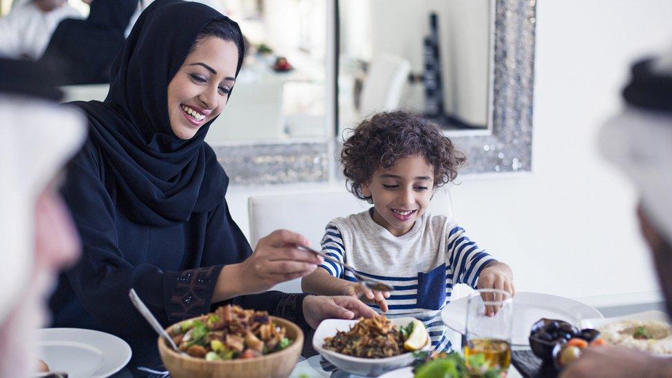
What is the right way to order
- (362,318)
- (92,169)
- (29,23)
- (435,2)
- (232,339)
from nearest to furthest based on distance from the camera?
(232,339), (362,318), (92,169), (29,23), (435,2)

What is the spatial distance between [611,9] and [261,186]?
5.80 ft

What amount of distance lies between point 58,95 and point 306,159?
230 cm

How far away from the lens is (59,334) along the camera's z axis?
1245 mm

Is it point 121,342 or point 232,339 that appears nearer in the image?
point 232,339

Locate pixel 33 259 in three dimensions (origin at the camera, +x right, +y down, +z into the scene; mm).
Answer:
(-232, 54, 527)

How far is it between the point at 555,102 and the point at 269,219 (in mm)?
1777

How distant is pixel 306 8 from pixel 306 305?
5.27 feet

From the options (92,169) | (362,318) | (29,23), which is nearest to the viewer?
(362,318)

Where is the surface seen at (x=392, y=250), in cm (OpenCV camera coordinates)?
(15, 16, 178)

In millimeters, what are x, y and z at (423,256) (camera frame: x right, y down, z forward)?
(225, 174, 1776)

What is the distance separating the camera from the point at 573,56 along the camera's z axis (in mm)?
3094

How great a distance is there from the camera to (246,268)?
122cm

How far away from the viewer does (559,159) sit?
3.15 metres

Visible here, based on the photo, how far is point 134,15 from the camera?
2.53 metres

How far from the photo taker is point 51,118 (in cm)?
52

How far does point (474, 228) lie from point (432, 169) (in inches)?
52.5

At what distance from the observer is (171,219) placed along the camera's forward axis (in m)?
1.71

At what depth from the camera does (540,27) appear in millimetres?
3027

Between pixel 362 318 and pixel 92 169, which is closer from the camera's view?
pixel 362 318

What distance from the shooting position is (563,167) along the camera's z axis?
316 cm

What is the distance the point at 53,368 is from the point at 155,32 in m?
0.87

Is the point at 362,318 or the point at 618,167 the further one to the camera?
the point at 362,318
